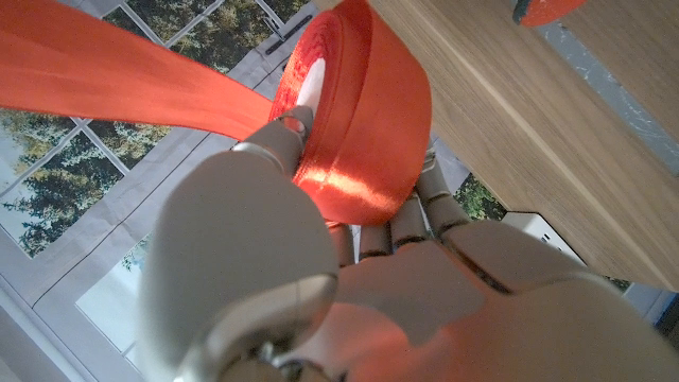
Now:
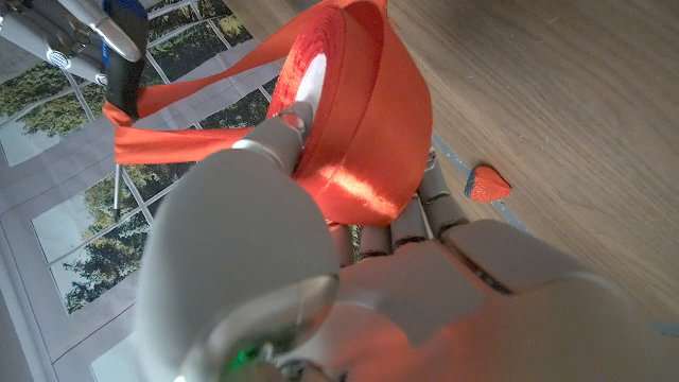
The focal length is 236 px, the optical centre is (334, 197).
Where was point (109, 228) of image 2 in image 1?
[47, 157]
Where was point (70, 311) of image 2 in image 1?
[32, 254]
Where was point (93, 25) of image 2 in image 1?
out of view
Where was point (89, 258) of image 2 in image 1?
[34, 194]
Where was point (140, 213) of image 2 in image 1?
[81, 134]
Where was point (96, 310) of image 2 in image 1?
[62, 249]
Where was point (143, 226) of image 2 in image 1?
[91, 150]
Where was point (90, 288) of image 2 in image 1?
[47, 227]
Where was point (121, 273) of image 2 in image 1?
[80, 206]
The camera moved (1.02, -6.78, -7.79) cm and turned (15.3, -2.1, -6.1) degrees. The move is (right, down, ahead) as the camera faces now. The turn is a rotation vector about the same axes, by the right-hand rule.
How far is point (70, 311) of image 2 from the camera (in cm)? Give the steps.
Same point in image 1: (32, 254)
Lens distortion: small, but non-square pixels can throw off triangulation
Depth ≈ 47.5 cm
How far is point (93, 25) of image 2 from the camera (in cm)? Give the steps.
Same point in image 1: out of view, so can't triangulate
Depth ≈ 19.9 cm
